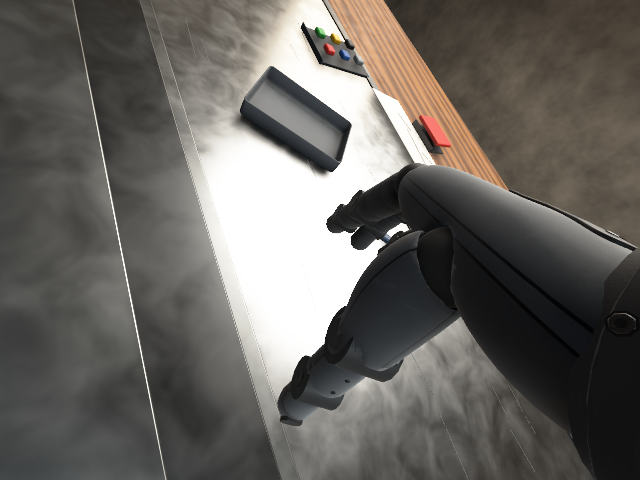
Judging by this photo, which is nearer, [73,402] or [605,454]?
[605,454]

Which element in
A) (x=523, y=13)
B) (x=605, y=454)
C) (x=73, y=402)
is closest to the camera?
(x=605, y=454)

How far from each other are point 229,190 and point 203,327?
0.843 ft

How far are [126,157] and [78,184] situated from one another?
6.3 cm

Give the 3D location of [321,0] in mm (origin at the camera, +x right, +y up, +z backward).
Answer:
(5, 855, -1036)

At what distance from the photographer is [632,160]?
1.801m

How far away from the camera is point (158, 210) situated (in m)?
0.294

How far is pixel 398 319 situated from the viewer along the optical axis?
8.7 cm

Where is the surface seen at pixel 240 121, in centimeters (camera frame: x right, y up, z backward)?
(-15.0, 22.4, -54.8)

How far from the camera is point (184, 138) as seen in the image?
0.458 metres

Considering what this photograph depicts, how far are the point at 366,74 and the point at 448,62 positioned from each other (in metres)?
2.204

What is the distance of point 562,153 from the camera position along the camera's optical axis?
205.7 cm

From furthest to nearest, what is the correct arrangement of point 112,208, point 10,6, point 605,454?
point 10,6
point 112,208
point 605,454

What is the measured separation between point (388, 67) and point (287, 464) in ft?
4.003

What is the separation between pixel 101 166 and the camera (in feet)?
0.886

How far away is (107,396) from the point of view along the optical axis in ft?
0.661

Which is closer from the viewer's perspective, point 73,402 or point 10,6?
point 73,402

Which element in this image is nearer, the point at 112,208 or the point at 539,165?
the point at 112,208

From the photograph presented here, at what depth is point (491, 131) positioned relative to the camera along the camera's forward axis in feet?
7.839

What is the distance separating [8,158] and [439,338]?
0.635 meters

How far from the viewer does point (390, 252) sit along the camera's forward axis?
92 millimetres

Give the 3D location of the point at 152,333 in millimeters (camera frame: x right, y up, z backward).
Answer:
(-141, -79, -244)

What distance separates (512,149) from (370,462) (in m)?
2.600
